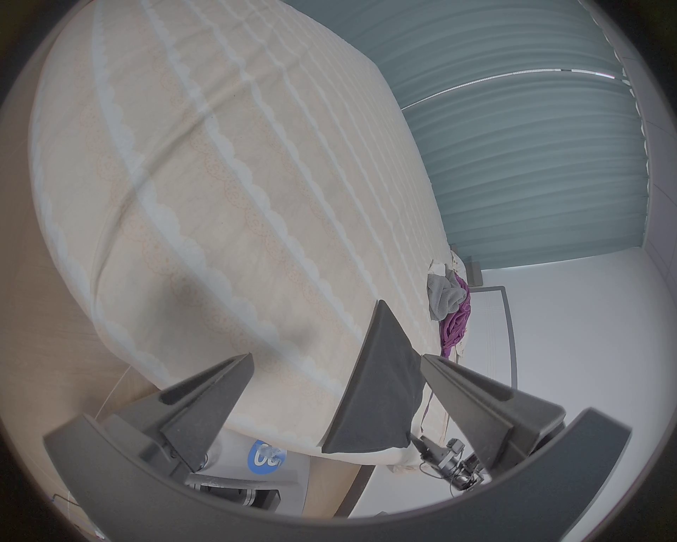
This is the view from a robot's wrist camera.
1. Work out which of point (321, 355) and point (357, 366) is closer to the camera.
point (321, 355)
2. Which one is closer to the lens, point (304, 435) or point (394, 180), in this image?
point (304, 435)
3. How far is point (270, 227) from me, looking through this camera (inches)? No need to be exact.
6
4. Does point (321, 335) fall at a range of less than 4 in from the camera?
no
